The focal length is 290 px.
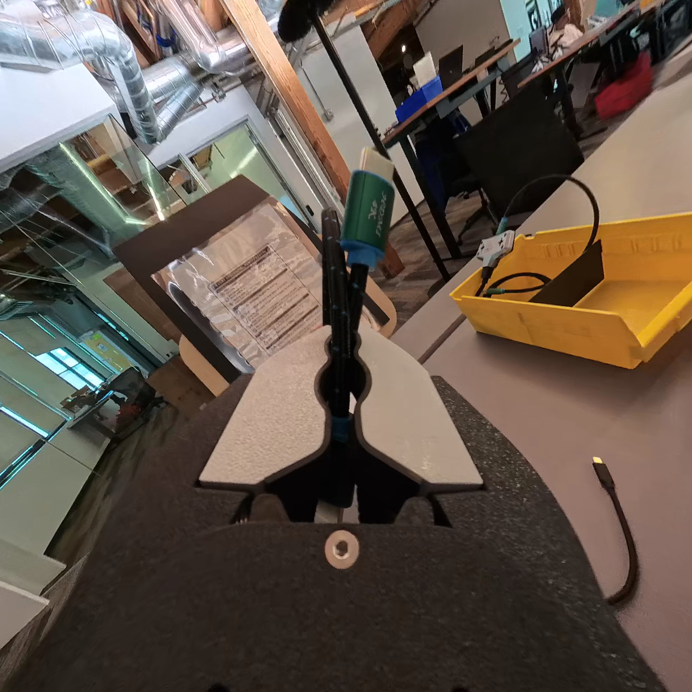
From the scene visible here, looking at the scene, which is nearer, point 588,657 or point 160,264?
point 588,657

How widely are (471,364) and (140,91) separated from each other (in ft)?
10.619

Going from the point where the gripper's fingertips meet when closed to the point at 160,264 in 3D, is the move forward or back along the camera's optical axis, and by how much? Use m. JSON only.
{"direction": "forward", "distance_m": 0.339}

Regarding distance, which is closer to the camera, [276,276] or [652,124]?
[276,276]

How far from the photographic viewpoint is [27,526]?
2.953m

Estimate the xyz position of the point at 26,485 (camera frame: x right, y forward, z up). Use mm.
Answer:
(-3614, 3284, -1576)

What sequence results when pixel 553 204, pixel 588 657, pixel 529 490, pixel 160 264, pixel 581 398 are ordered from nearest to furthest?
pixel 588 657 < pixel 529 490 < pixel 581 398 < pixel 160 264 < pixel 553 204

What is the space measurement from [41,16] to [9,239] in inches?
144.31

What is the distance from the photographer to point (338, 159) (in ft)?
9.364

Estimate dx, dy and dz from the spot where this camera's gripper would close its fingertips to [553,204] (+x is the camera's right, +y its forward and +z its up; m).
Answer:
(0.671, 0.796, 0.448)

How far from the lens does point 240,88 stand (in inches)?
138.19

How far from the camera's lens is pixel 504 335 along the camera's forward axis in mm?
535

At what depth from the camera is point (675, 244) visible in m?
0.407

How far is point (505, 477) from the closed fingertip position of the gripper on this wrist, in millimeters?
95

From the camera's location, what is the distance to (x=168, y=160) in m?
3.257

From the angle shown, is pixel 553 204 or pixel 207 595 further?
pixel 553 204

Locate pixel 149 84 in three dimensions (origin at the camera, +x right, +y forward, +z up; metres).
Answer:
(-1.725, 2.542, 2.293)

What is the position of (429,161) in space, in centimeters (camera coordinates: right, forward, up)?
(78.0, 272.4, 173.0)

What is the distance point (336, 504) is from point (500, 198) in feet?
5.096

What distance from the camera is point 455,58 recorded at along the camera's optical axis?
220.7cm

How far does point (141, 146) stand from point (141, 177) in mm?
293

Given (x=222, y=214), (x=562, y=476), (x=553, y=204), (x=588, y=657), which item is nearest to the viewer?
(x=588, y=657)

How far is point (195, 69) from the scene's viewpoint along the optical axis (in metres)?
2.729

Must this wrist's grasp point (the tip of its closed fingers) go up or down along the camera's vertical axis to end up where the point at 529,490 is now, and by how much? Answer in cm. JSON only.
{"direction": "down", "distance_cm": 4.0}

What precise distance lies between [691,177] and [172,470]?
108.4 cm

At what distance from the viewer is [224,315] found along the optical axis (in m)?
0.475

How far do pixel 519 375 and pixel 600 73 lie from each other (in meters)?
5.711
